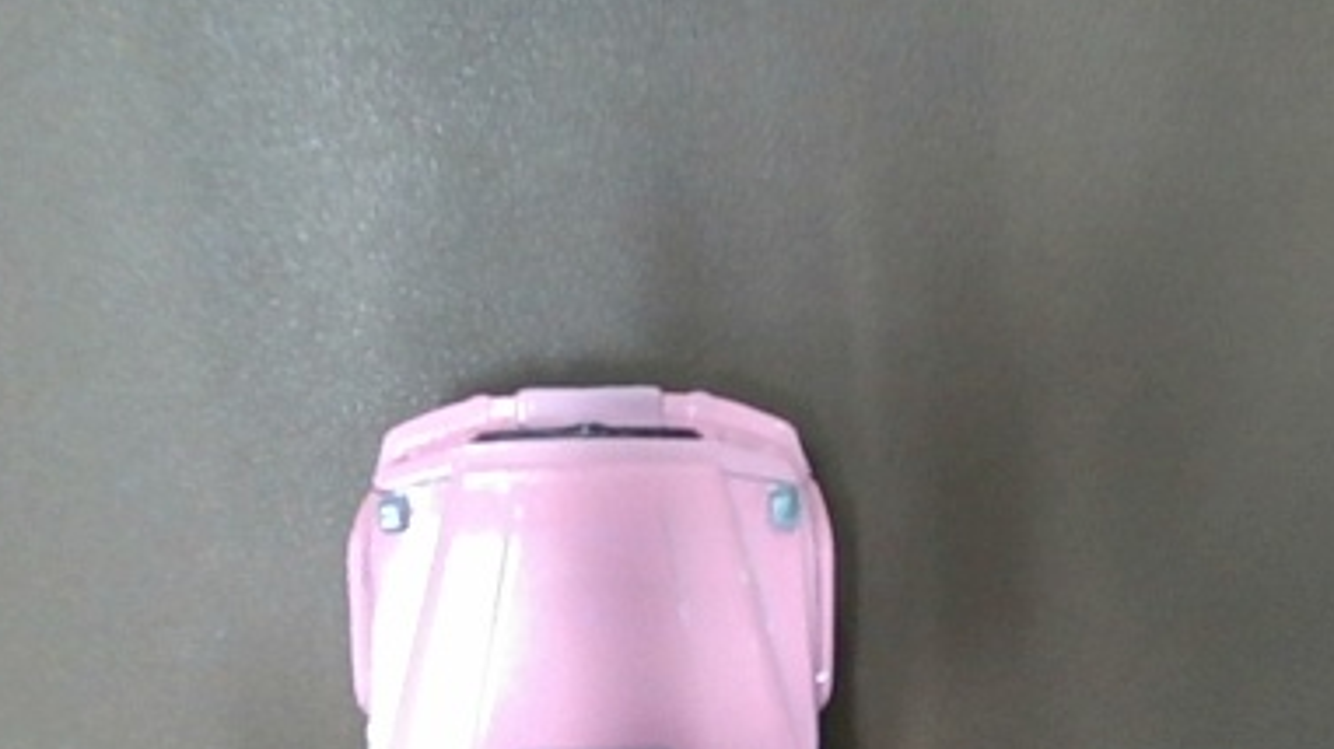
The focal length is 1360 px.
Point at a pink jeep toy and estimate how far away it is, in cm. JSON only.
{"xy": [586, 568], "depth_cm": 13.3}
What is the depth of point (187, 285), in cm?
15.9
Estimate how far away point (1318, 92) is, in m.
0.154
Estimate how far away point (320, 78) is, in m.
0.154
